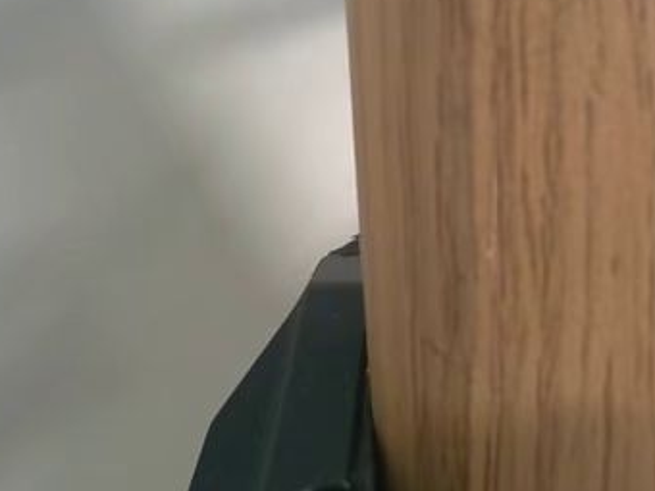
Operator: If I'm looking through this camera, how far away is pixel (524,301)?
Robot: around 5.6 cm
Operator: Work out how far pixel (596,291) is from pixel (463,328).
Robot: around 1.0 cm
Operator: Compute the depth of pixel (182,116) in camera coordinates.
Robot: around 18.9 cm
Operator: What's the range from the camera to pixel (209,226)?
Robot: around 18.1 cm
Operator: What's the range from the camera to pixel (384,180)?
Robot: around 6.0 cm
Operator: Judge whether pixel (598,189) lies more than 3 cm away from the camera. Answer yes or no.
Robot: yes
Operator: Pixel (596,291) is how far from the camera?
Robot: around 5.5 cm
